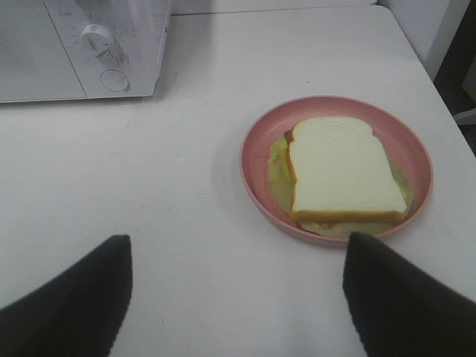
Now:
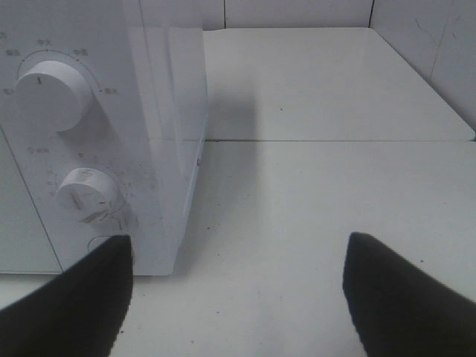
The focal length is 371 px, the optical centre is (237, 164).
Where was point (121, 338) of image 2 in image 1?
[127, 128]
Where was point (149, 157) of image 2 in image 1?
[130, 15]
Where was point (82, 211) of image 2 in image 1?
[96, 50]
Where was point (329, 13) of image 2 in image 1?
out of view
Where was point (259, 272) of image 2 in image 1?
[207, 95]
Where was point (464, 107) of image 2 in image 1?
out of view
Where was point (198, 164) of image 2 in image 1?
[166, 31]
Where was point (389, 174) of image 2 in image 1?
[304, 33]
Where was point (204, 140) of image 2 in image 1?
[171, 14]
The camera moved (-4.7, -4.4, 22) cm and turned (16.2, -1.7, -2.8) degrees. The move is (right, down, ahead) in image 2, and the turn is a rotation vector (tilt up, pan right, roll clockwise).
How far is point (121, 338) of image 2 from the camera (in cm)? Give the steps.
In image 1: (127, 128)
Lens distortion: small
Corrected for the turn = (127, 128) rotated by (-16.2, 1.7, 2.8) degrees = (137, 229)
Disparity in y = 229 − 338 = -109 px
Pixels from centre = 229 − 164 = 65 px
Depth = (focal length × move down − pixels from centre × move ahead) / disparity = (371 × (-4.4) − 65 × 22) / (-109) = (-1632.4 − 1430) / (-109) = -3062.4 / (-109) = 28.1 cm
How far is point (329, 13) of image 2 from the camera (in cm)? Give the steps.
In image 1: out of view, so can't triangulate
Estimated depth ≈ 99.3 cm
